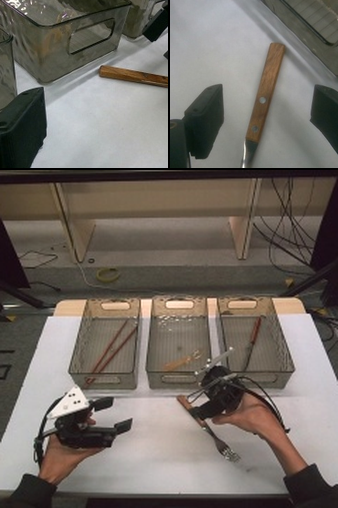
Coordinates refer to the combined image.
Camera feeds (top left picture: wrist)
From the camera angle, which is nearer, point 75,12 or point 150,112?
point 150,112

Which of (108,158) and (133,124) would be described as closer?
(108,158)

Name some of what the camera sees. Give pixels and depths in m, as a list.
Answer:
- fork (134, 75): 0.262 m

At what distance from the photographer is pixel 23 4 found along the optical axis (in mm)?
394

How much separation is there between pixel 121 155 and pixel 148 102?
0.085 m

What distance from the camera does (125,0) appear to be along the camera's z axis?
27.7 cm

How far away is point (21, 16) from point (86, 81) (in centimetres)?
10.5

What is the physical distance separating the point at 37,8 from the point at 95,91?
0.235 m

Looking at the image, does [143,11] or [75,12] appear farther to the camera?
[75,12]

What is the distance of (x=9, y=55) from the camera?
17.3cm

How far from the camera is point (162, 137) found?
20.6 cm

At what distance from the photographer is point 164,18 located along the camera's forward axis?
257 mm

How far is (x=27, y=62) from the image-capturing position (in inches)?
9.42

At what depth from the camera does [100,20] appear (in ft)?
0.789

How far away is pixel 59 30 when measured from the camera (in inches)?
7.92

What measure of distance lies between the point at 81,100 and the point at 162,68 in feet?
0.488

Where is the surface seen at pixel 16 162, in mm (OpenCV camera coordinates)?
(-24, 28, 72)

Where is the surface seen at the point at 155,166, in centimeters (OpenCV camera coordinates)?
(6.8, 7.8, 18.1)
